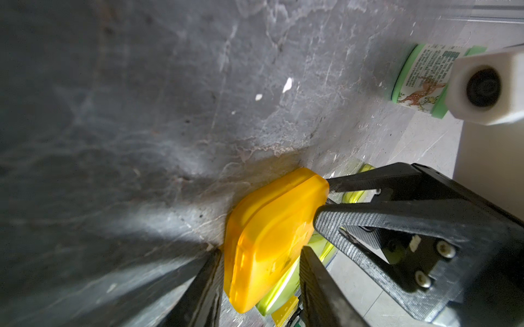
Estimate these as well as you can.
Q: Suppose the image is mirrored so that its left and right trade places. Is the green-lidded jar then on the left or right side?
A: Left.
Q: If this photo were rotated a quarter turn clockwise, would the green-lidded jar end up above or below the lid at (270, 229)?
A: Below.
Q: A caption banner slides in from one edge of the photo. From which edge, top or bottom, must it come to cover the green-lidded jar before the lid?
A: Top.
